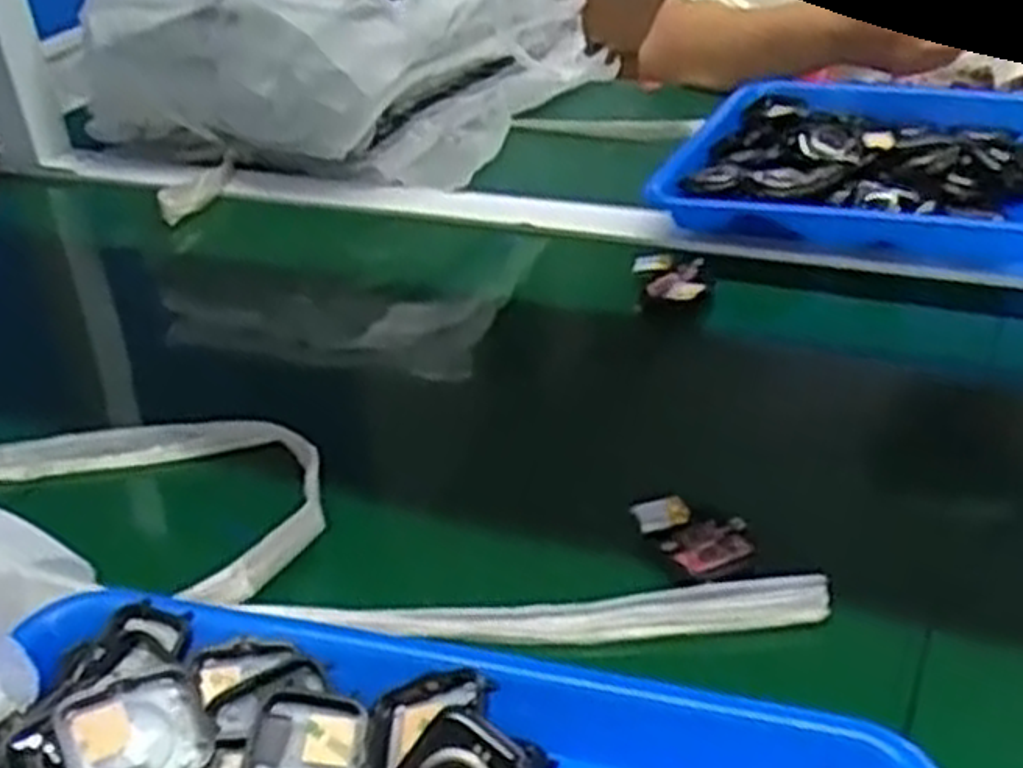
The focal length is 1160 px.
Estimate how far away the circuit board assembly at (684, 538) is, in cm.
48.9
